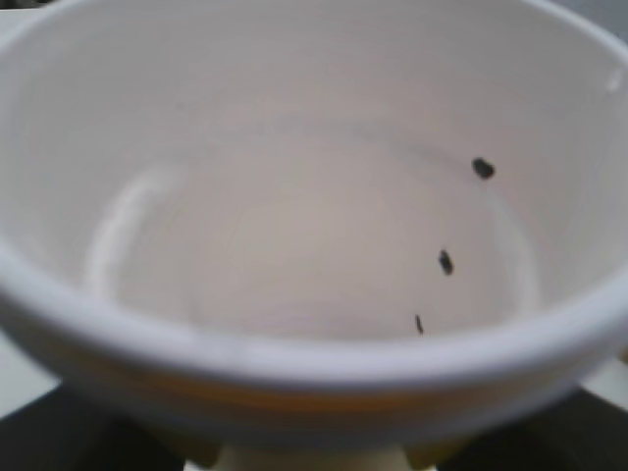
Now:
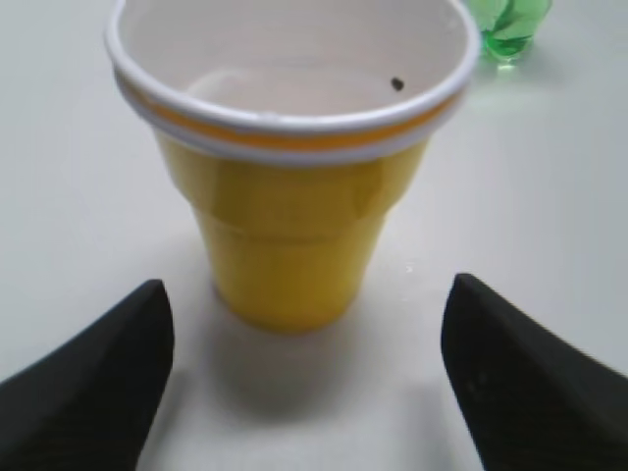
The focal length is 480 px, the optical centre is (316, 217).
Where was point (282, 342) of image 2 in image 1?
out of view
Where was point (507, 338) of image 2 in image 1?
on the gripper
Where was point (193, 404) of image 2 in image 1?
out of view
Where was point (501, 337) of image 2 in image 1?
on the gripper
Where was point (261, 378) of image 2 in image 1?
out of view
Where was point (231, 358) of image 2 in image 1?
out of view
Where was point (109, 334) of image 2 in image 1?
on the gripper
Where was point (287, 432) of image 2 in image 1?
out of view
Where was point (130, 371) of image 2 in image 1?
on the gripper
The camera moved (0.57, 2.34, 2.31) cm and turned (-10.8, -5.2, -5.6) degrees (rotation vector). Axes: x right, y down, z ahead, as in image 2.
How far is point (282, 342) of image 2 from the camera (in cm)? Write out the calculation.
In image 1: out of view, so can't triangulate
Depth ≈ 14.2 cm
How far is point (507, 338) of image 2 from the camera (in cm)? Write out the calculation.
In image 1: it moves with the camera, so can't triangulate
Depth ≈ 9.1 cm
